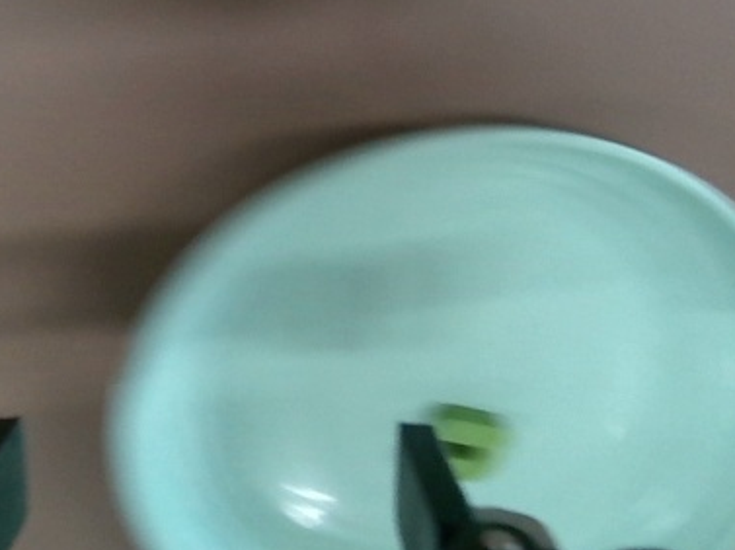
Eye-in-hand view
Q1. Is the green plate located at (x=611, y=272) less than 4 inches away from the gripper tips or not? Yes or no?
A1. No

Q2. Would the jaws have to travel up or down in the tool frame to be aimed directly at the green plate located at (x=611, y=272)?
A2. Up

